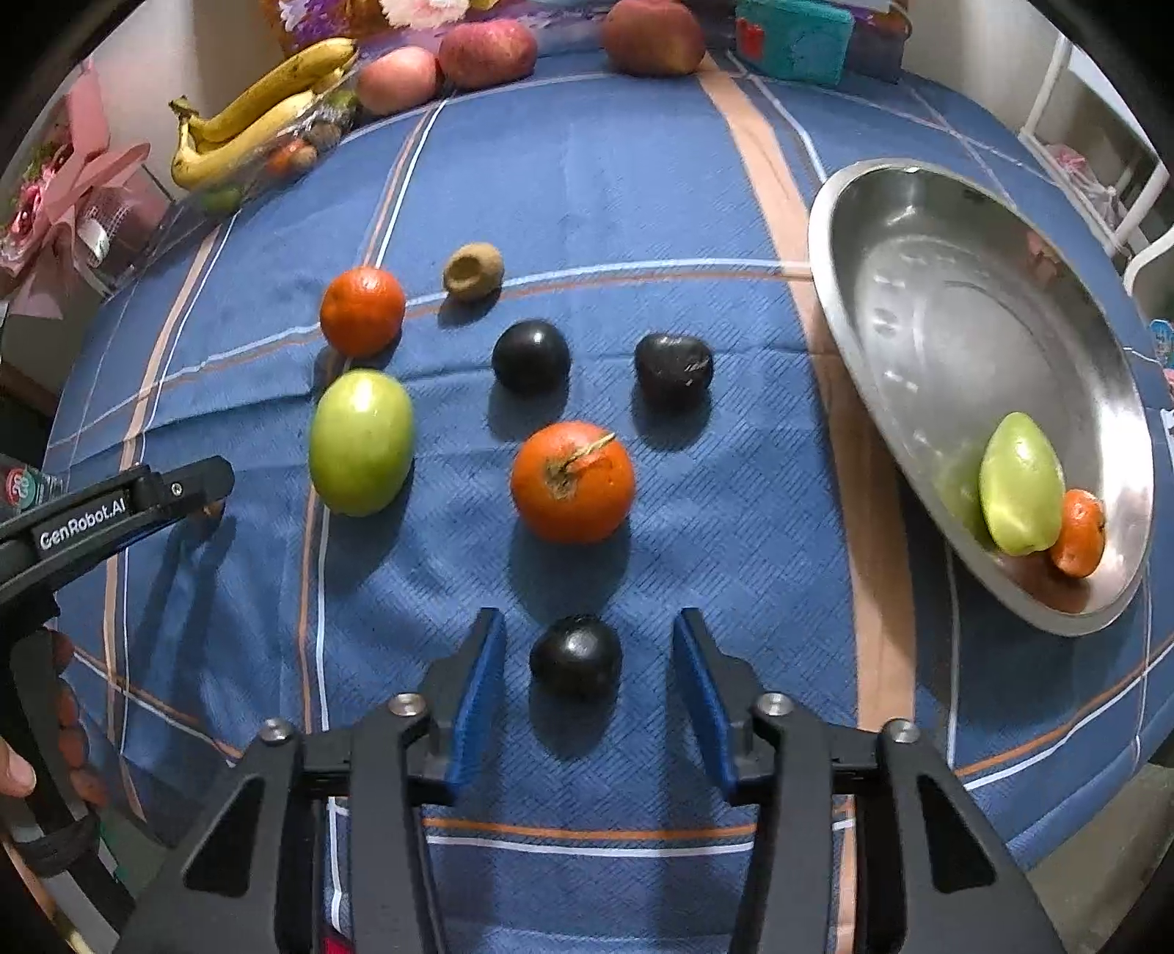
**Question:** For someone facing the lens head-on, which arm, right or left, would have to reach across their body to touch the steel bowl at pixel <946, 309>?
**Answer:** right

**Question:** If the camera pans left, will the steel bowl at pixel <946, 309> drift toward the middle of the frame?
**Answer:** no

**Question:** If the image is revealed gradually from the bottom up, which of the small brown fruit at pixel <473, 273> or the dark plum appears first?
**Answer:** the dark plum

